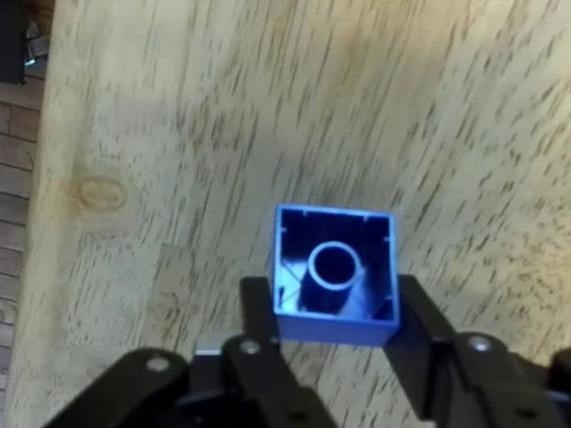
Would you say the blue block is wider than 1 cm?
yes
